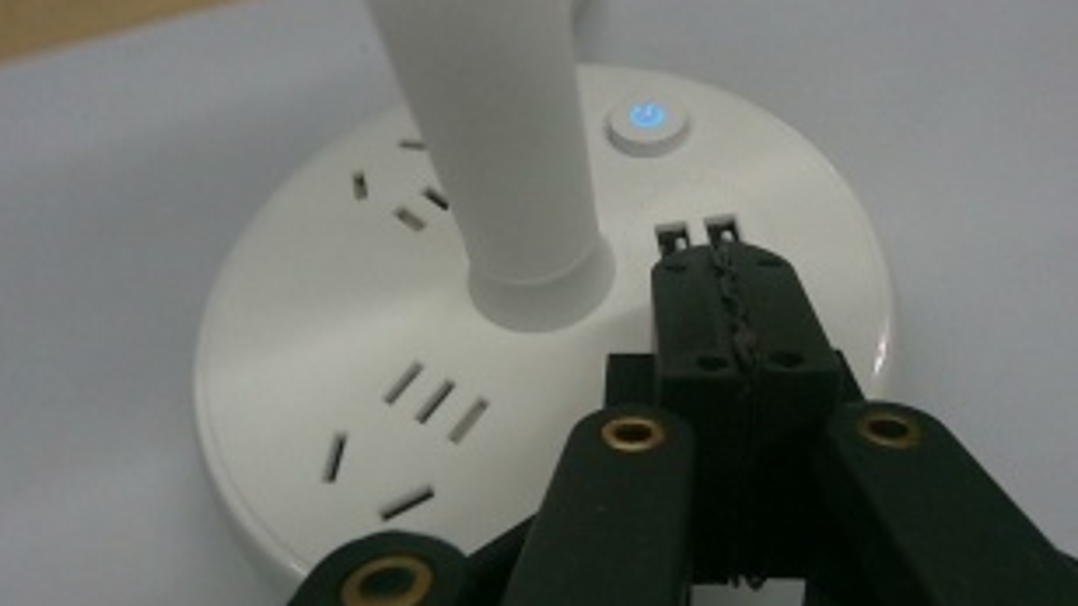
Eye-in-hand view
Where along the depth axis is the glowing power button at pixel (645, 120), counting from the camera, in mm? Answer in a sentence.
The camera is separated from the glowing power button at pixel (645, 120) by 145 mm.
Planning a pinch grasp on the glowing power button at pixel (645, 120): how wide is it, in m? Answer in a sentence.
Measured across, the glowing power button at pixel (645, 120) comes to 0.015 m.
